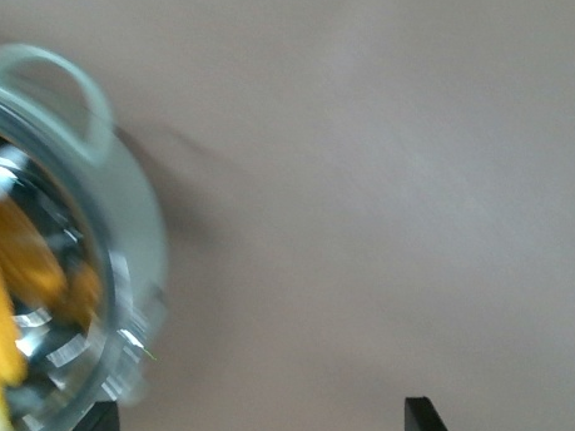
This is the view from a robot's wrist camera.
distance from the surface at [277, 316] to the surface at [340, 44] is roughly 23.3 centimetres
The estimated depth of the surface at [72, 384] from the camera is 29.8 centimetres.
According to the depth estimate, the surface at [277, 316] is 42.6 centimetres from the camera.
